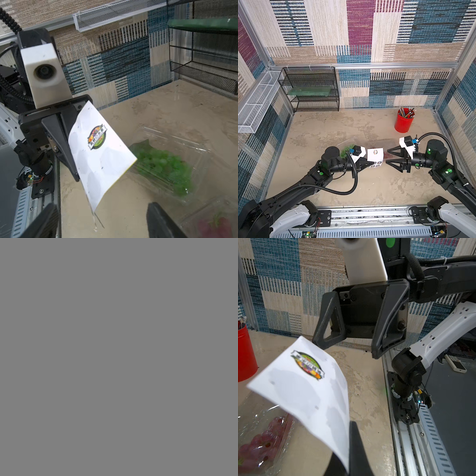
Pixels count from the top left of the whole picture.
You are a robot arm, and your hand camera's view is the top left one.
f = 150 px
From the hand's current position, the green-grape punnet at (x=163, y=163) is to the right.
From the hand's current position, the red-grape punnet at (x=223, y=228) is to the right.
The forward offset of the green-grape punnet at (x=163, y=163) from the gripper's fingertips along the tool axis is 9.6 inches.
